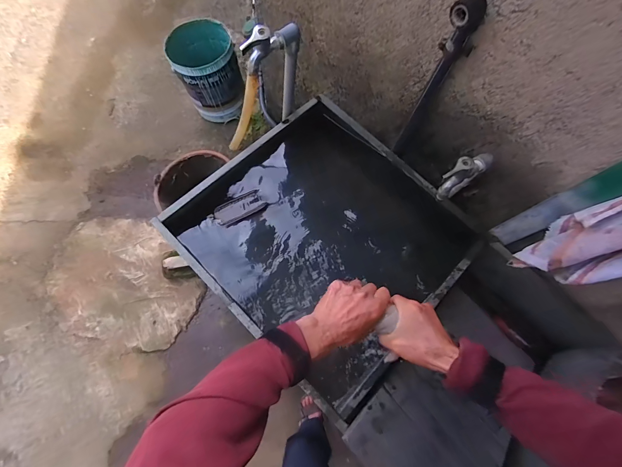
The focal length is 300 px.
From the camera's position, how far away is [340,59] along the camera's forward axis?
742mm

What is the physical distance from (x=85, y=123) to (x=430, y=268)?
1821mm

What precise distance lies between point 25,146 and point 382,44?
1.89m

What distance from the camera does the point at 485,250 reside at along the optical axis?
749mm

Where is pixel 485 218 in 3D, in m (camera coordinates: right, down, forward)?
(0.415, -0.036, 0.721)

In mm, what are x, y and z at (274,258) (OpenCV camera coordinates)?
(-85, 57, 696)

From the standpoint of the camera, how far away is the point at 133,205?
143.5 centimetres

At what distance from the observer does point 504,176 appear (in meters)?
0.63

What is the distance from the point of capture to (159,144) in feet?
5.07

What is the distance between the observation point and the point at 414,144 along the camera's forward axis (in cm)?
74.1

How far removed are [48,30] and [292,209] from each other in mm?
2148

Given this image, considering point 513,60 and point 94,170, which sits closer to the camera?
point 513,60

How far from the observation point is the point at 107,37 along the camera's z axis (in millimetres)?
1744

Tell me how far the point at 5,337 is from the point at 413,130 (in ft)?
5.68

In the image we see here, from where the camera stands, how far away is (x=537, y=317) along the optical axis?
0.79 meters

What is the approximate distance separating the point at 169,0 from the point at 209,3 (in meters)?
0.24

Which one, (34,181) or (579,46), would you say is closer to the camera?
(579,46)

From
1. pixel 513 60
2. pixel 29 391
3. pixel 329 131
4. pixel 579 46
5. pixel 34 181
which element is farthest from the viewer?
pixel 34 181

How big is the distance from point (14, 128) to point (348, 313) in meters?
2.11

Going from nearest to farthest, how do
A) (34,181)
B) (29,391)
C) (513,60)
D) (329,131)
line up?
(513,60) < (329,131) < (29,391) < (34,181)

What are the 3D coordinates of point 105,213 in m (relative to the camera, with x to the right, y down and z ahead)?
(-0.975, -0.095, 1.435)

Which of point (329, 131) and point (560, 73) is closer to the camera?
point (560, 73)

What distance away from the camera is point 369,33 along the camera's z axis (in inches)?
24.75
